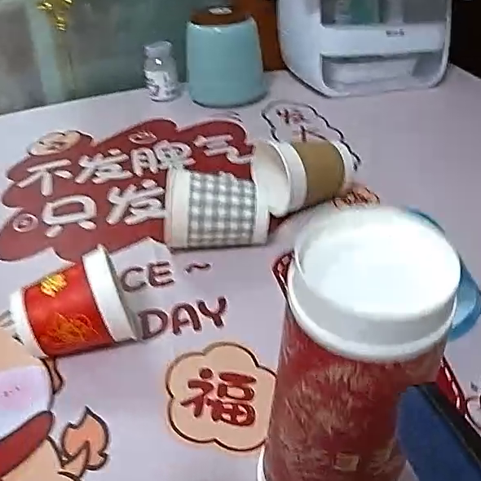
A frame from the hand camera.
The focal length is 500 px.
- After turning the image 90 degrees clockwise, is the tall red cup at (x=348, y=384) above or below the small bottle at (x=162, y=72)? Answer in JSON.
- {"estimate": "below"}
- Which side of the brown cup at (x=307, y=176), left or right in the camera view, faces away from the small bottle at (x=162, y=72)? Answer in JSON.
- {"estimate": "right"}
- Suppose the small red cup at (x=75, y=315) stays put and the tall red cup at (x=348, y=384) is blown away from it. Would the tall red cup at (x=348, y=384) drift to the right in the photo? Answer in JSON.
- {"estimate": "yes"}
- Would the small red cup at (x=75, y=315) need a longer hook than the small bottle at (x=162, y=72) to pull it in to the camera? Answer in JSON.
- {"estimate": "no"}
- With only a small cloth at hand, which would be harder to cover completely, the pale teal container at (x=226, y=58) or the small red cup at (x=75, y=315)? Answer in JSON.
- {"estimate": "the pale teal container"}
